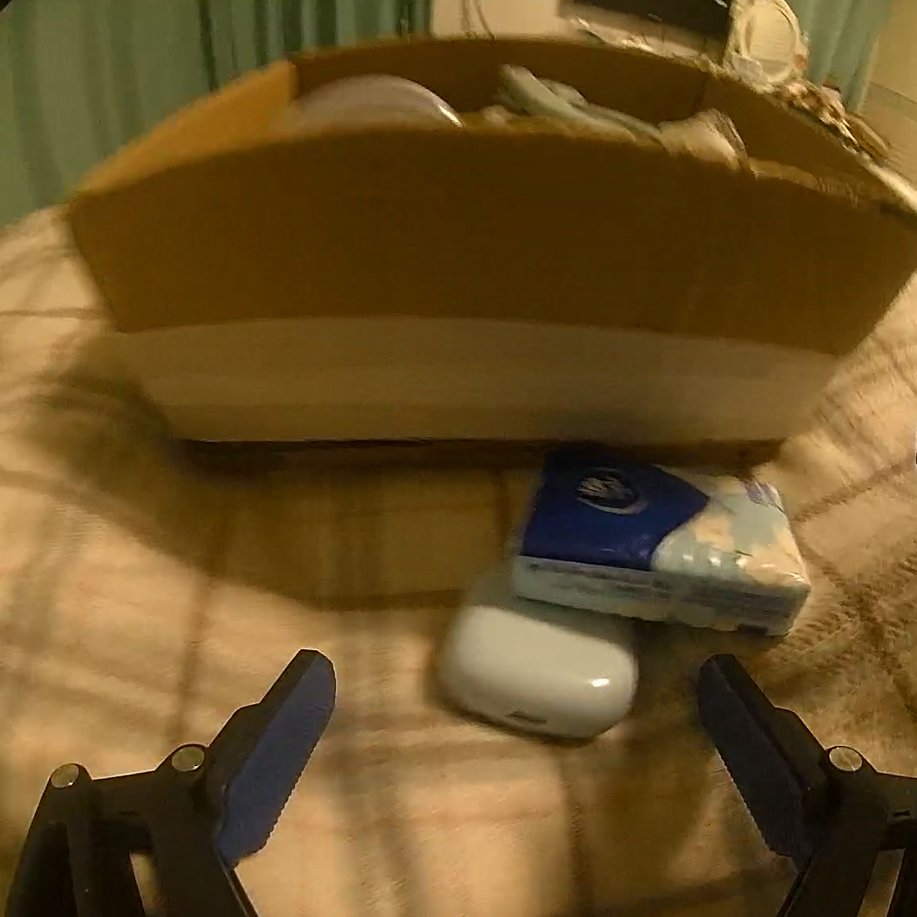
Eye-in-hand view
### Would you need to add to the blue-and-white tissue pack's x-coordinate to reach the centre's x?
No

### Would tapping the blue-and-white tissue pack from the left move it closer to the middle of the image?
No

